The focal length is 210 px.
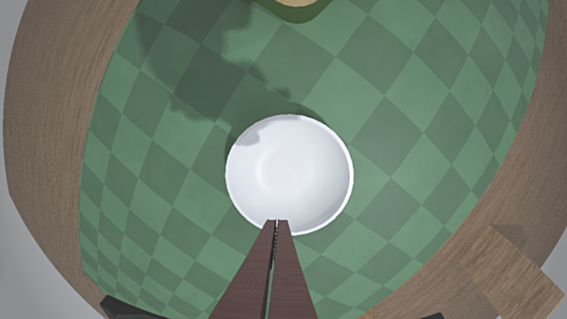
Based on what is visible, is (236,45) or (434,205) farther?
(434,205)

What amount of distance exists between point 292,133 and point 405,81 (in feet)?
0.402

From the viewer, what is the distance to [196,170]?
0.213 m

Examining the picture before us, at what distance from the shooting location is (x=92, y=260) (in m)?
0.293

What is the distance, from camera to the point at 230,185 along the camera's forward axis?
185 mm

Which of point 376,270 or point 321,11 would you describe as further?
point 376,270

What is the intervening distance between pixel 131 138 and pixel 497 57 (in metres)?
0.470

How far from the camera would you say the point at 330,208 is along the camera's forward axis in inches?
7.48

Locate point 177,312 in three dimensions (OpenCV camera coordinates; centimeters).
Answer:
(-20.0, 28.9, 29.5)

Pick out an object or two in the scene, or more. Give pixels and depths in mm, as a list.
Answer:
- bowl [290,173]: 202 mm

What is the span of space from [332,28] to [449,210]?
248 mm

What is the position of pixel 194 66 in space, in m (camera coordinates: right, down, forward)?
(-0.089, -0.093, 0.185)

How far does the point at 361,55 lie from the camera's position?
17.2 cm

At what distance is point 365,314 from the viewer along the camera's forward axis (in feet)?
3.759

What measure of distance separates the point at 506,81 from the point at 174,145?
0.421 m

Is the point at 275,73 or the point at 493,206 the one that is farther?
the point at 493,206

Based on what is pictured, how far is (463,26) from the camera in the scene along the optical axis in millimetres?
147

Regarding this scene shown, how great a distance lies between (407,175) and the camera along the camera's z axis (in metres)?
0.197
